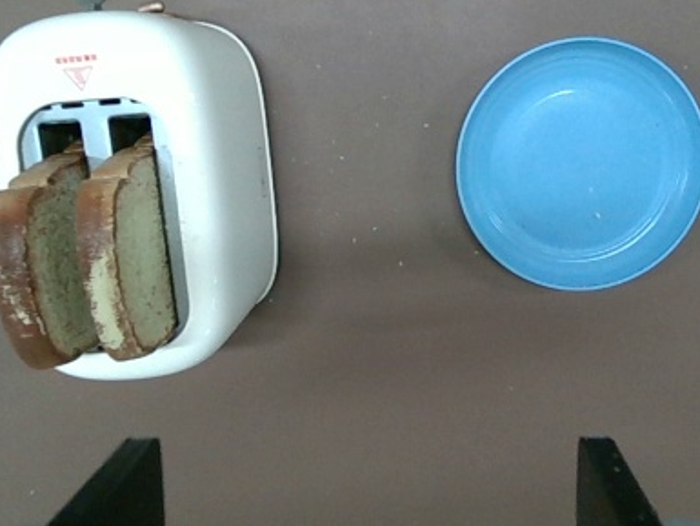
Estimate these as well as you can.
* **the blue plate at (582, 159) distance along gripper axis:** 40.4 centimeters.
* **the blue plate left/right from fingers:** 14.2 centimeters right.
